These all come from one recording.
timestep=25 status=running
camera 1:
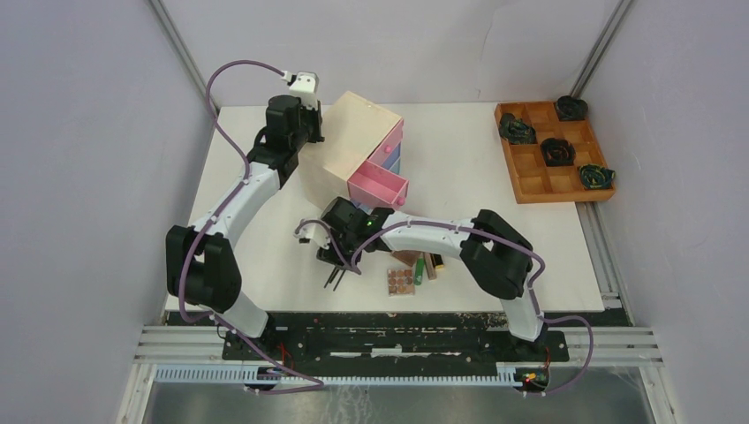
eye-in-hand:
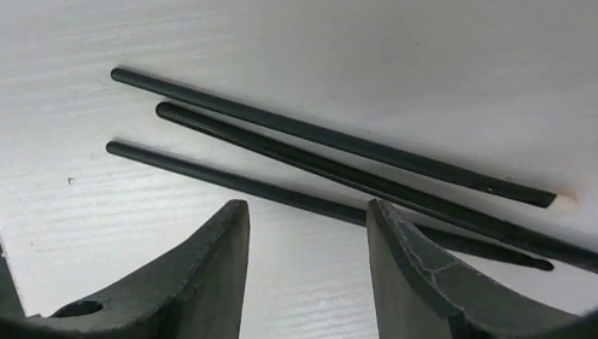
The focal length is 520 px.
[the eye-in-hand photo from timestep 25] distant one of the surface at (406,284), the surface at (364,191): The surface at (364,191)
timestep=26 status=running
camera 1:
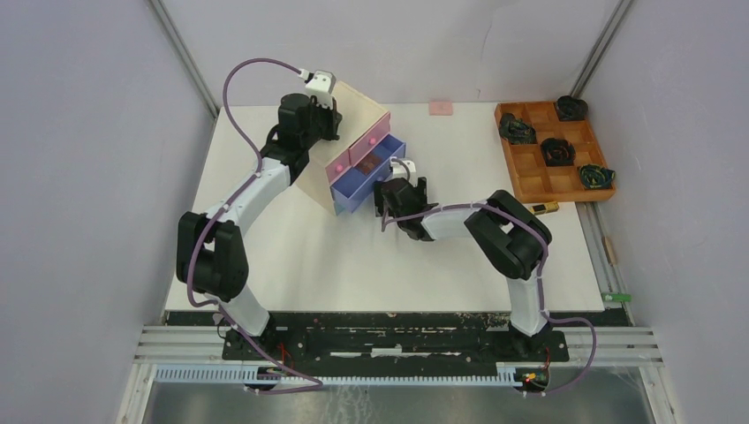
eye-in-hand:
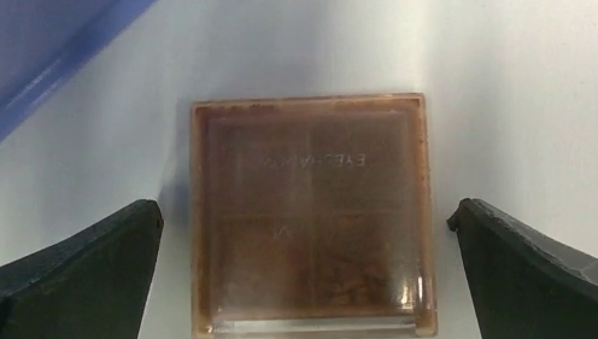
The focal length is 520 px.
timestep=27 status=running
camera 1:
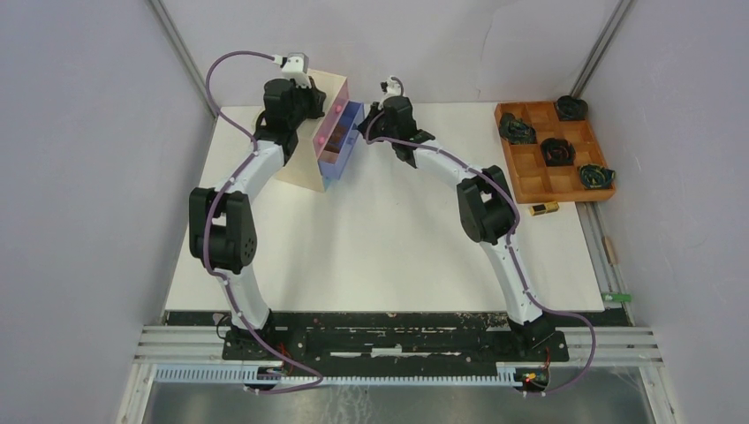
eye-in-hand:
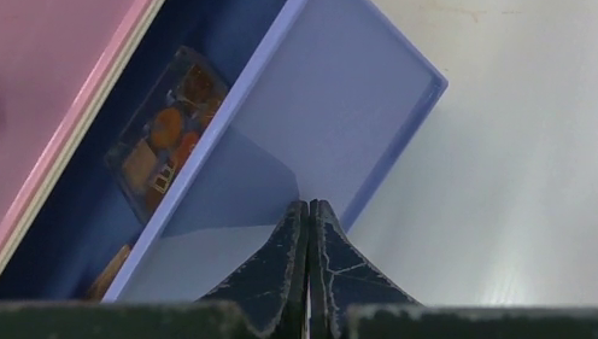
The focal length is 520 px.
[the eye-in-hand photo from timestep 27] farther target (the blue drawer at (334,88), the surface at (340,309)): The blue drawer at (334,88)
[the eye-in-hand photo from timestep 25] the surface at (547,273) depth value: 19.2cm
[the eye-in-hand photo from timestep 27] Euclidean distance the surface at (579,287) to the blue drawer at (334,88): 13.9cm
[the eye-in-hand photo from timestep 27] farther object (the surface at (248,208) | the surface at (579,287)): The surface at (579,287)
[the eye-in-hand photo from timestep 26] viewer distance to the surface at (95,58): 16.3cm
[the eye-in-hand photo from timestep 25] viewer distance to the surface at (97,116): 17.9cm
